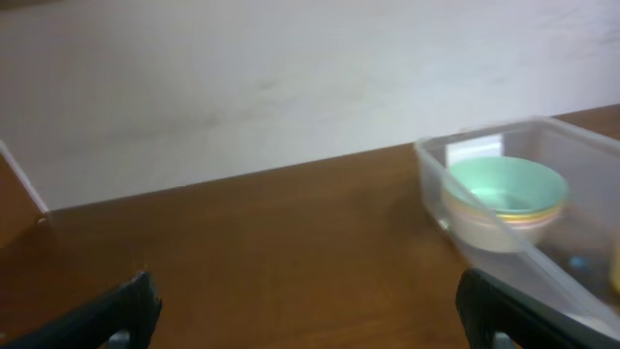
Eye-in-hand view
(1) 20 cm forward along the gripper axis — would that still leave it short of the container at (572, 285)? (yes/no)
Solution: no
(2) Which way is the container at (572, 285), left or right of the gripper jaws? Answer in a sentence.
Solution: Relative to the end effector, the container at (572, 285) falls on the right.
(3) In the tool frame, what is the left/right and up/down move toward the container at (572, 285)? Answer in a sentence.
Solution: Aligning the claw with the container at (572, 285) in the tool frame takes 17.0 cm to the right and 8.1 cm down.
